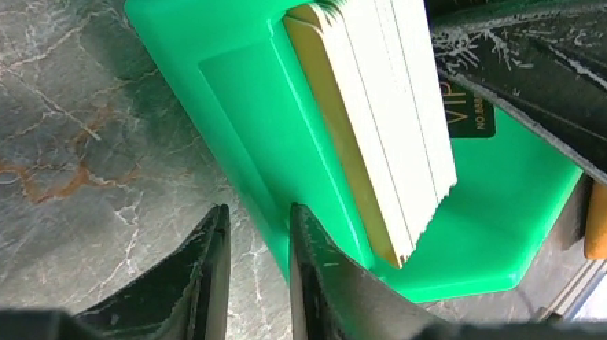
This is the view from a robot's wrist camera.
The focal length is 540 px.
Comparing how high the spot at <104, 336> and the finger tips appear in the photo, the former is lower.
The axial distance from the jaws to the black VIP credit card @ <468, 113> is 4.6 cm.
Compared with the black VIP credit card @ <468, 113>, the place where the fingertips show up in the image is lower.
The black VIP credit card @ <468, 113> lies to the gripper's right.
